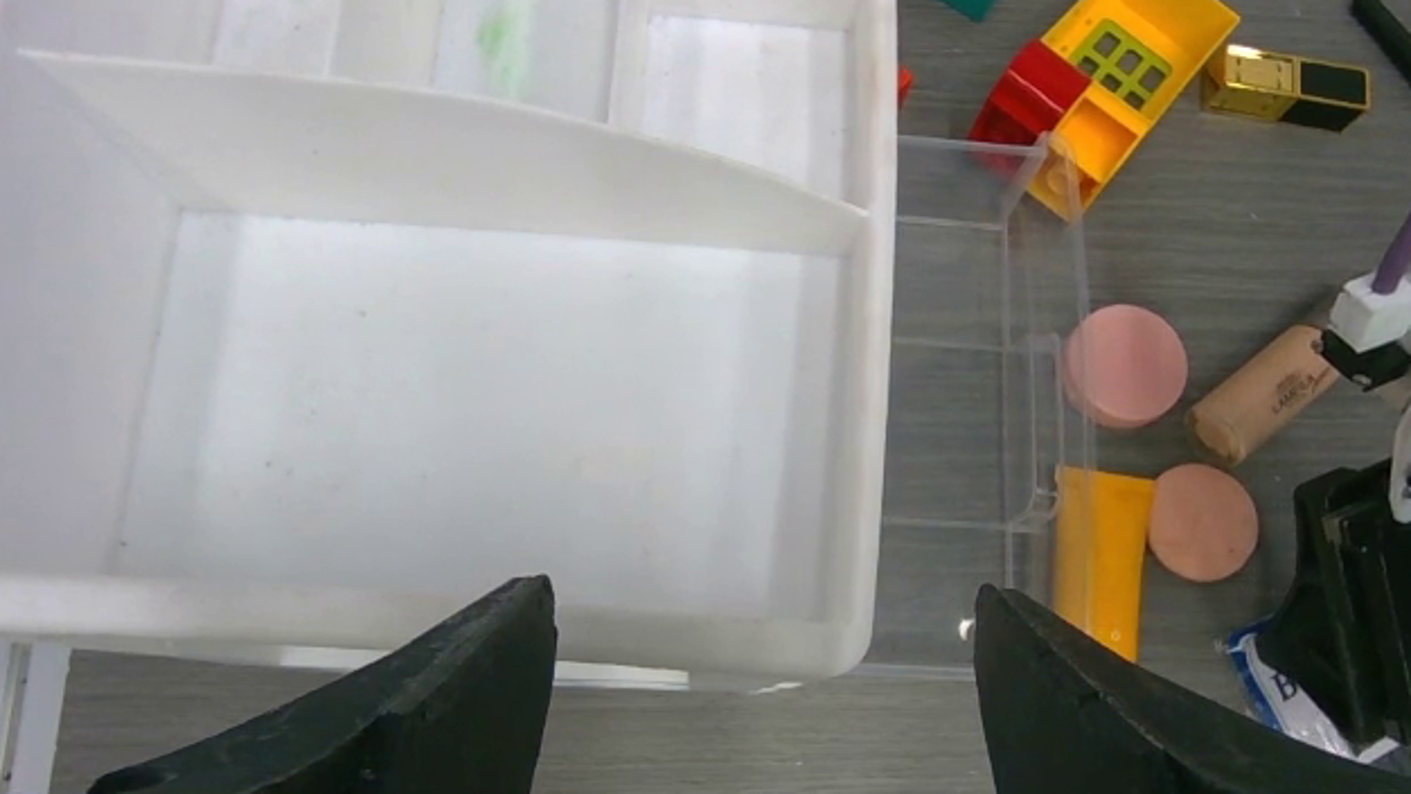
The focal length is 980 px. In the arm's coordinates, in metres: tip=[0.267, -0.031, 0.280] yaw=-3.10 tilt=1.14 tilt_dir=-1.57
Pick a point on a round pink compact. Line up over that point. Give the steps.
Round pink compact: pixel (1125, 362)
Where the gripper would land: (750, 626)
Offset right in the image: about 0.181 m
Offset up in the image: about 0.149 m
Image right, in the arm's axes = (cos(yaw), sin(yaw)) = (cos(-3.10), sin(-3.10)) = (-0.999, -0.042)
Image up, in the arm's axes = (-sin(yaw), cos(yaw)) = (0.042, -0.999)
Move = offset right * image right + offset up * image up = 0.181 * (-0.999, -0.042) + 0.149 * (0.042, -0.999) = (-0.175, -0.156) m
Target = tip + move = (0.267, -0.031) + (-0.175, -0.156) = (0.092, -0.187) m
Distance to move = sqrt((-0.175)^2 + (-0.156)^2) = 0.234 m
Lined up before the move (within 0.02 m)? 0.234 >= 0.02, so no
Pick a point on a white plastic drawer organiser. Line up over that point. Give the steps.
White plastic drawer organiser: pixel (375, 312)
Where the gripper would land: (750, 626)
Offset right in the image: about -0.082 m
Offset up in the image: about 0.072 m
Image right, in the arm's axes = (cos(yaw), sin(yaw)) = (cos(-3.10), sin(-3.10)) = (-0.999, -0.042)
Image up, in the arm's axes = (-sin(yaw), cos(yaw)) = (0.042, -0.999)
Move = offset right * image right + offset up * image up = -0.082 * (-0.999, -0.042) + 0.072 * (0.042, -0.999) = (0.085, -0.068) m
Target = tip + move = (0.267, -0.031) + (0.085, -0.068) = (0.352, -0.099) m
Distance to move = sqrt(0.085^2 + (-0.068)^2) = 0.109 m
Lined up before the move (within 0.02 m)? 0.109 >= 0.02, so no
